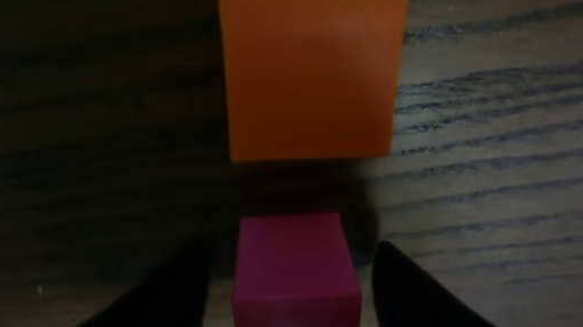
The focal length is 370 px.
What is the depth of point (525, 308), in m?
0.112
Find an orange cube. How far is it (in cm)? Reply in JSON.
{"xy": [310, 71], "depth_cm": 5.3}
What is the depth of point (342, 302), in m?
0.072
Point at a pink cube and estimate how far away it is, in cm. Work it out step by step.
Position in the image: (296, 285)
Edges: (234, 271), (356, 271)
Apparent span = 356 − 234 = 122 px
Physical span ≈ 2.6 cm
Distance = focal length × physical span ÷ apparent span = 370 × 2.6 ÷ 122 = 7.9 cm
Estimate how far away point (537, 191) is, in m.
0.095
